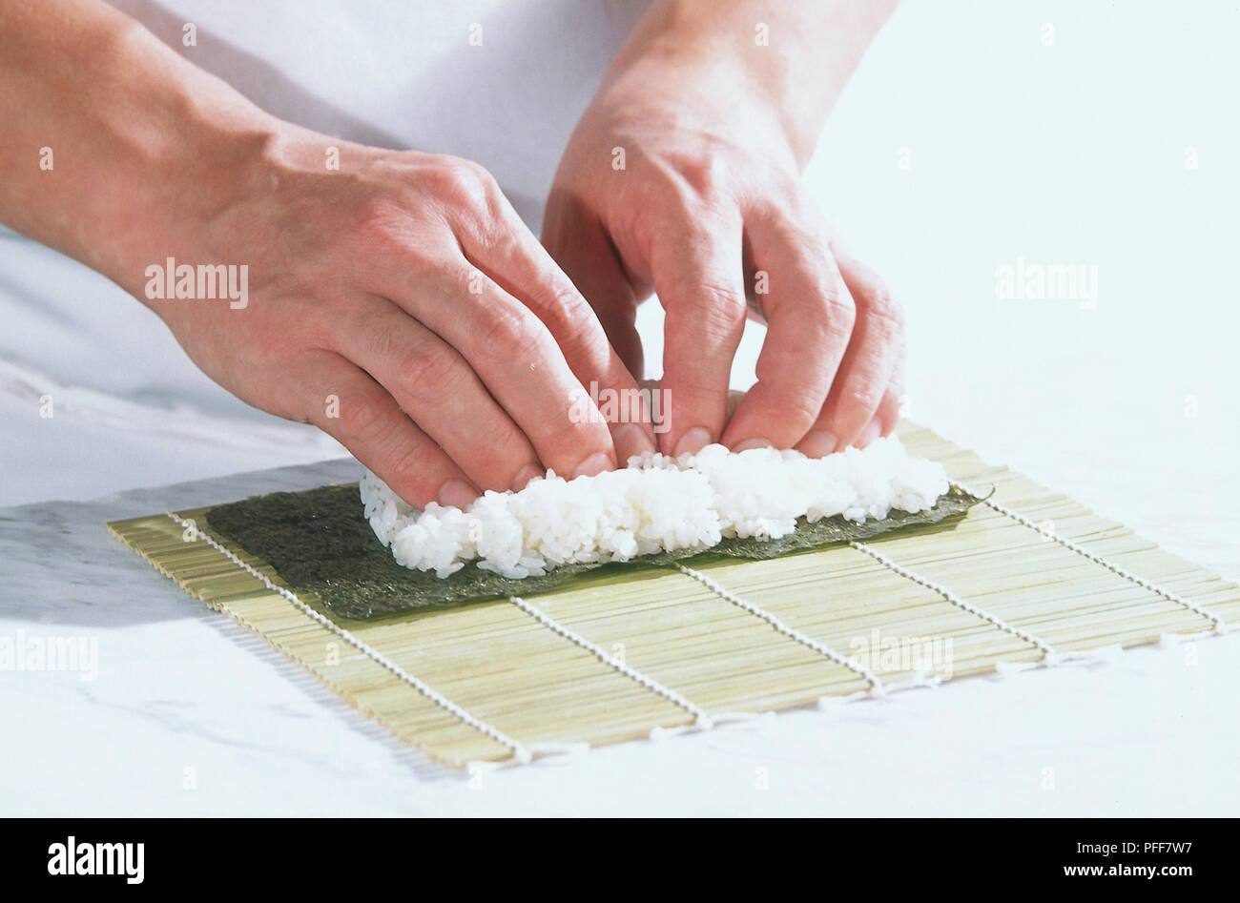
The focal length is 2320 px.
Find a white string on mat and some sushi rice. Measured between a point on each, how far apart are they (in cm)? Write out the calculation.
White string on mat: at (364, 647), depth ≈ 59.7 cm
Sushi rice: at (653, 505), depth ≈ 64.5 cm
Offset in the image plane ≈ 8.3 cm
Depth offset = 64.5 − 59.7 = 4.8 cm
Total distance = √(offset in the image plane² + depth offset²) = √(8.3² + 4.8²) = 9.6 cm
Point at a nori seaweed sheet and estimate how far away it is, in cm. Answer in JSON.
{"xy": [380, 584], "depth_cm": 63.0}
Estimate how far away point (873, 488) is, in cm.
67.7
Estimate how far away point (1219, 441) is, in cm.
77.4
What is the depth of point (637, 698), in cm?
57.1
